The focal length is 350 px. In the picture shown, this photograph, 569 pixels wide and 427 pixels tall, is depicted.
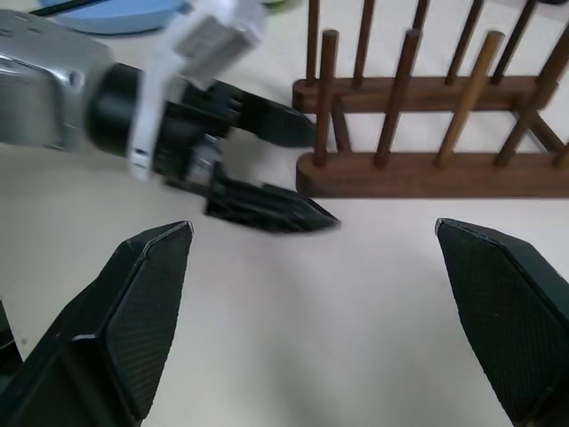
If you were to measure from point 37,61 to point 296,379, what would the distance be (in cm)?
18.4

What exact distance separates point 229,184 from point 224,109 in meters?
0.04

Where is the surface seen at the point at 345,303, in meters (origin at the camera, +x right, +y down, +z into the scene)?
(0.033, 0.047, 0.181)

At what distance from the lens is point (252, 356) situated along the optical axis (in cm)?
16.8

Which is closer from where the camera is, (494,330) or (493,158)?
(494,330)

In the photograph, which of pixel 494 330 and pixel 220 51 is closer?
pixel 494 330

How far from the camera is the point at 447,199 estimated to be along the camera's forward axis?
0.750 feet

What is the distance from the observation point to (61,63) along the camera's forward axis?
0.522ft

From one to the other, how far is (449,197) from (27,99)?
0.787 ft

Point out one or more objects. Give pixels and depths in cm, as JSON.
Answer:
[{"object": "rack", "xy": [427, 168], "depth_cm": 22.3}]

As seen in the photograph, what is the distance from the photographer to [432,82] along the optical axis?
290 millimetres

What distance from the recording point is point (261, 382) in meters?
0.16

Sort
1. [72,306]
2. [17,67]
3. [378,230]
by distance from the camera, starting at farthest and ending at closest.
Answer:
[378,230]
[17,67]
[72,306]

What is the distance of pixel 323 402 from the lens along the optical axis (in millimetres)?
153

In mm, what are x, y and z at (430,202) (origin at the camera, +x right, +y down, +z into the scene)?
(98, -7, 228)

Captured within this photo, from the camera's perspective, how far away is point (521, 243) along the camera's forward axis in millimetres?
75

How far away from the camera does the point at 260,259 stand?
197mm

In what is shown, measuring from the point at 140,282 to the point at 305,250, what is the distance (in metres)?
0.14
